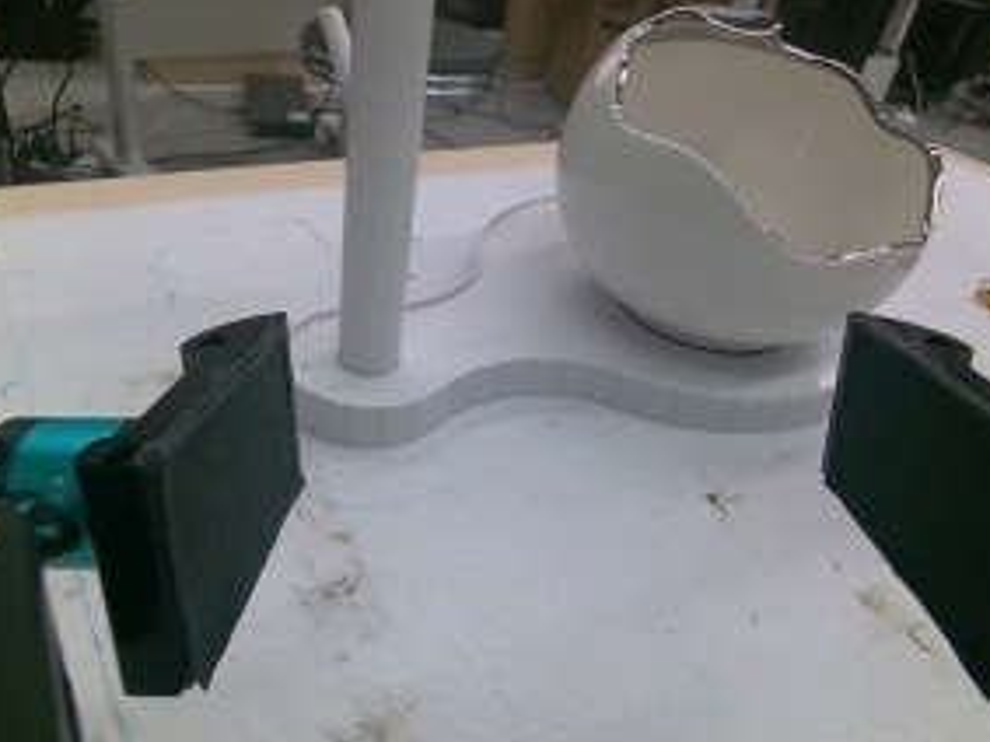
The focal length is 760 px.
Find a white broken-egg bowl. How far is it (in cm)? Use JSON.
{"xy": [701, 232], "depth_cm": 23.1}
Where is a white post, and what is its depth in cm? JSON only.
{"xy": [383, 145], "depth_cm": 20.0}
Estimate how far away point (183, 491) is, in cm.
7.2
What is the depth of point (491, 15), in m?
2.59
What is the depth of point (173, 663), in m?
0.07
